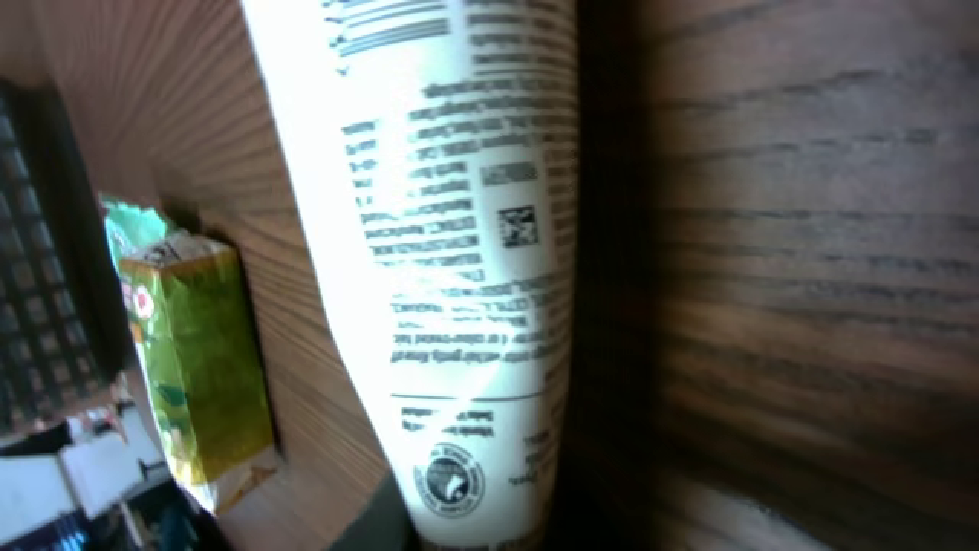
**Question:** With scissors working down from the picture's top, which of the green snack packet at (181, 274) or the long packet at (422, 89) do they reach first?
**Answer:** the long packet

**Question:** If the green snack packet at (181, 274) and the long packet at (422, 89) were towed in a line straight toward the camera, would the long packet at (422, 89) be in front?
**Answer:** yes

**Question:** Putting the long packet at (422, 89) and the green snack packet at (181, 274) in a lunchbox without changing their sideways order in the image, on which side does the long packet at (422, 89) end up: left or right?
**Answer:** right

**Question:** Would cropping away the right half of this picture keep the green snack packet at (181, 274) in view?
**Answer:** yes

